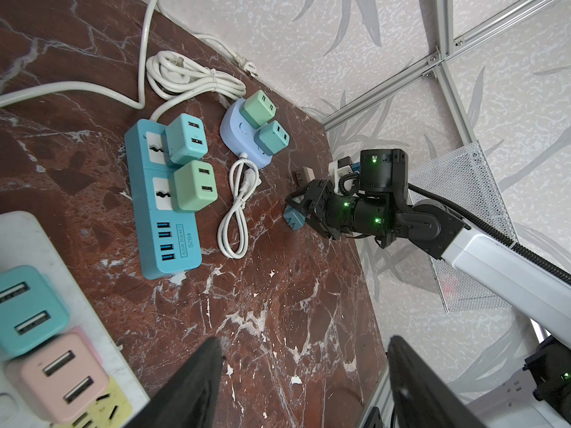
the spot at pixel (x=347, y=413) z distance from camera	45.5 centimetres
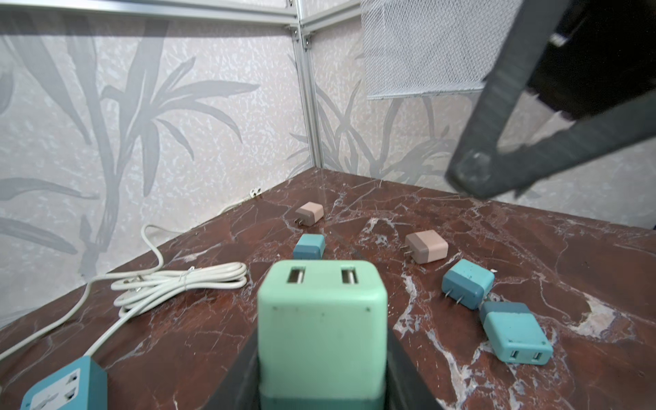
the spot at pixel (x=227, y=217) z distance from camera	53.6 centimetres
